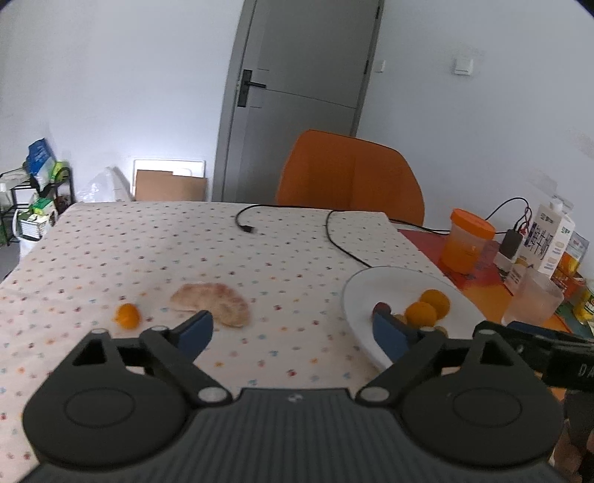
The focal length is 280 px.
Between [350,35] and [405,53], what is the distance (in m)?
0.443

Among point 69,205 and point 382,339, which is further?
point 69,205

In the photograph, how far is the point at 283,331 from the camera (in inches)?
11.10

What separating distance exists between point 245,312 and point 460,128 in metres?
1.144

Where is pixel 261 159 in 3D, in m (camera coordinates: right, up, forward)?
(-0.216, 0.562, 1.690)

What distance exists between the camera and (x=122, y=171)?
4.819ft

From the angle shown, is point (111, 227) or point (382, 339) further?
point (111, 227)

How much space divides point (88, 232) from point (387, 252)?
1.734 ft

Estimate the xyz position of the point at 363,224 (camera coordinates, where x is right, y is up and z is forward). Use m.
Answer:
(0.147, 0.051, 0.582)

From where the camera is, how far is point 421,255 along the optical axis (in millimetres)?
506

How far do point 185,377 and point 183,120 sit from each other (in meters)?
1.718

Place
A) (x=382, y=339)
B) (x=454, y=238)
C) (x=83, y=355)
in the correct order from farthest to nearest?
(x=454, y=238)
(x=382, y=339)
(x=83, y=355)

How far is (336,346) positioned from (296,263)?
0.157 meters

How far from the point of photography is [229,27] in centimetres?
121.0

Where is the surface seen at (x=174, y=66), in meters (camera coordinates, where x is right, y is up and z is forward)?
(-0.710, 1.069, 1.250)

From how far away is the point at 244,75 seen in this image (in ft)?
4.559

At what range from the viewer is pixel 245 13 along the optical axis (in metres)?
1.169

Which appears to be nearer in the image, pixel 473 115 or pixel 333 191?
pixel 333 191

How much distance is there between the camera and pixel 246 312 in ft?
0.921

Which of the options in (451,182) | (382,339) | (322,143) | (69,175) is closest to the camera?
(382,339)

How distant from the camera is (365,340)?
0.807ft

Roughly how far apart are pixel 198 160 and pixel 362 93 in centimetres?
116.6

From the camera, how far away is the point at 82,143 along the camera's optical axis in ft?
4.195
